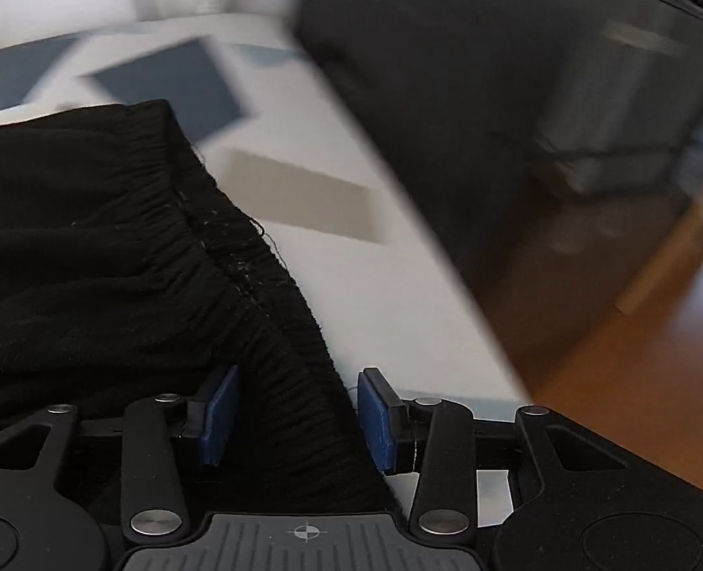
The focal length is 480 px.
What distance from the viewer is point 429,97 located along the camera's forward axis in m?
0.225

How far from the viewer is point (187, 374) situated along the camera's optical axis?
5.13 inches

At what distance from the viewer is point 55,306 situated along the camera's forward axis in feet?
0.424

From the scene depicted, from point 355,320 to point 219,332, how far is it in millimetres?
64

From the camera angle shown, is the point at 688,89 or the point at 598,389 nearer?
the point at 688,89

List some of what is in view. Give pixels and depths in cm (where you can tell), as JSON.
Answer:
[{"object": "tall black cabinet", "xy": [520, 102], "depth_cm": 17.5}, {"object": "trousers", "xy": [30, 265], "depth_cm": 13.5}, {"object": "gathered elastic waistband", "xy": [272, 305]}]

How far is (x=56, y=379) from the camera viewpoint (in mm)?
117

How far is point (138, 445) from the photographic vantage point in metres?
0.073

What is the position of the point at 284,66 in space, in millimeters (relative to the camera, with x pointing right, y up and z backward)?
(-44, 148, -306)

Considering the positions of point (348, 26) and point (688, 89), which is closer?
point (688, 89)

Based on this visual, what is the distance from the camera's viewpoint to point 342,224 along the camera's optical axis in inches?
8.58

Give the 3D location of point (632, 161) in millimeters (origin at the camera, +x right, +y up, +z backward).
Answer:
(158, 65, -234)

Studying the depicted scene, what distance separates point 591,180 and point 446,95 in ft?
0.290

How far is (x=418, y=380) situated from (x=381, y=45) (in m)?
0.183

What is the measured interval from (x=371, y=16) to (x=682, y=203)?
0.288 metres

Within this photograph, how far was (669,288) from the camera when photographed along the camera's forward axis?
4.225ft

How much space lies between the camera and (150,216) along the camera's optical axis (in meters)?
0.156

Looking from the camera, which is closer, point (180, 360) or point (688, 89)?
point (180, 360)
